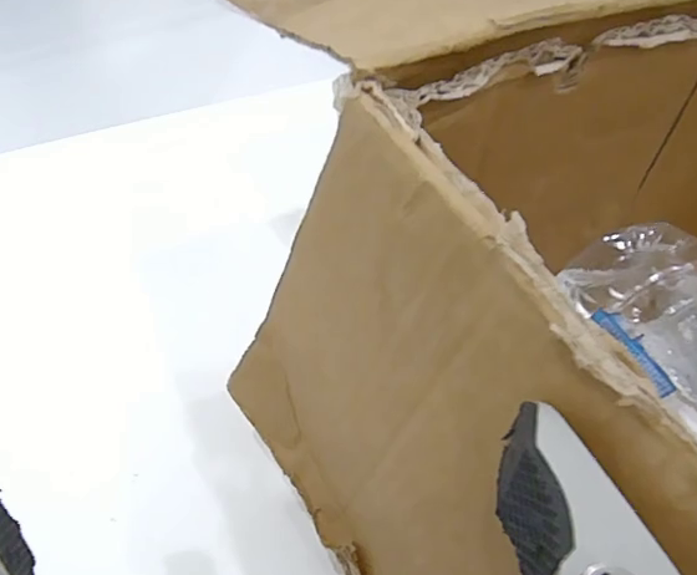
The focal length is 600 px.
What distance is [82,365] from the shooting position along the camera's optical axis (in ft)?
0.961

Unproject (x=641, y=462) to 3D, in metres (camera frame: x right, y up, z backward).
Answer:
(0.053, -0.032, -0.112)

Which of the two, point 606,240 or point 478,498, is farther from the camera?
point 606,240

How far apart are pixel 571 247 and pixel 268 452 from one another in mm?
171

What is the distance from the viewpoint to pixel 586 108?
0.239 m

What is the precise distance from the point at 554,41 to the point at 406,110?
0.223 feet

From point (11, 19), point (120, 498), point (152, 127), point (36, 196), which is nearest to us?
point (120, 498)

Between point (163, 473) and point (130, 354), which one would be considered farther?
point (130, 354)

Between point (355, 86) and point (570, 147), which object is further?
point (570, 147)

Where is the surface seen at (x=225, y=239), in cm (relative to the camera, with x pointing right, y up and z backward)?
(-7.4, 2.9, -36.2)

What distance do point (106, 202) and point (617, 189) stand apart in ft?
0.936

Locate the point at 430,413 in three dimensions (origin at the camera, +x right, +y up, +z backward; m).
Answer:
(0.022, -0.034, -0.161)

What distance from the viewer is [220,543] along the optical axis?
23.9 centimetres

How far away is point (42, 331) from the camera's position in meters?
0.304

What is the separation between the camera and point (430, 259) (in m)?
0.154

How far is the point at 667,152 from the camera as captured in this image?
11.03 inches

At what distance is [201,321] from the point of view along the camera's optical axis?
1.047 feet

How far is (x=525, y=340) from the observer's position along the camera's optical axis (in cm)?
13.2

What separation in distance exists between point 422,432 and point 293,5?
6.04 inches

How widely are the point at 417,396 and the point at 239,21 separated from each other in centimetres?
192.9

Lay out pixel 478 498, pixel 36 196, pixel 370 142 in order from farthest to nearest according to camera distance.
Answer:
pixel 36 196
pixel 370 142
pixel 478 498

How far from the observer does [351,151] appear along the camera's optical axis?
0.179 metres

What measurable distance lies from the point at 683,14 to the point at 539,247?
9.8cm
